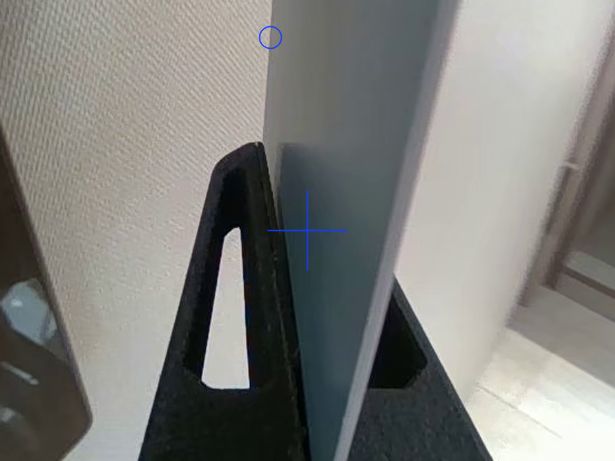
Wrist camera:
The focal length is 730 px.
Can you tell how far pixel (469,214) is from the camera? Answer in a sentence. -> Pixel (469,214) sits about 73.6 centimeters away.
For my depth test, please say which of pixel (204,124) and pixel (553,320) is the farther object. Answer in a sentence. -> I think pixel (553,320).
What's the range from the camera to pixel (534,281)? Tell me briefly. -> About 119.1 centimeters.
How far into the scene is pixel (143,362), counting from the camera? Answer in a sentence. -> It's about 35.4 centimeters away.
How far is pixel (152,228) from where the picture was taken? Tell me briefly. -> Somewhere near 30.9 centimeters.
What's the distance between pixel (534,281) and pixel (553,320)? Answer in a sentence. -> They're about 7.6 centimeters apart.
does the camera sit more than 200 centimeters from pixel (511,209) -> No
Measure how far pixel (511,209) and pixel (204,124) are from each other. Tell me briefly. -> Straight line: 63.7 centimeters.
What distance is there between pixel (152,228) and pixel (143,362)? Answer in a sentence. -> My estimate is 8.1 centimeters.
